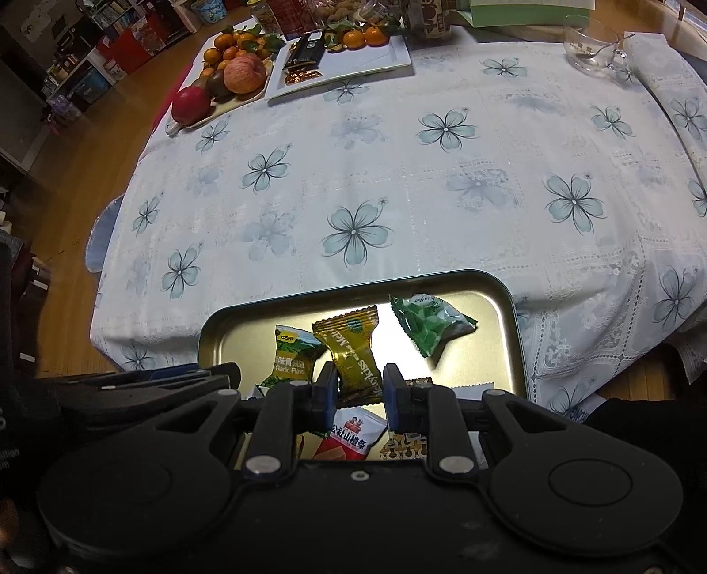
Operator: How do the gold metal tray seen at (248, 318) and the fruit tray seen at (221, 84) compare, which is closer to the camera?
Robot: The gold metal tray
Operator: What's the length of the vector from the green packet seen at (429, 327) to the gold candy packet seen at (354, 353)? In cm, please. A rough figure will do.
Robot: Around 14cm
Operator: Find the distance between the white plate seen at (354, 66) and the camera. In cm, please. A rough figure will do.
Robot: Around 47cm
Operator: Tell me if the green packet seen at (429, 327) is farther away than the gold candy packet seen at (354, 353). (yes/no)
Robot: Yes
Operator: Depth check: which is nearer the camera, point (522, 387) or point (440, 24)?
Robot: Point (522, 387)
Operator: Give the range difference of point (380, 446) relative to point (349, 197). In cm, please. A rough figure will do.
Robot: Around -10cm
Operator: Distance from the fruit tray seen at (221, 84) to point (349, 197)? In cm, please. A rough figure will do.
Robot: Around 40cm
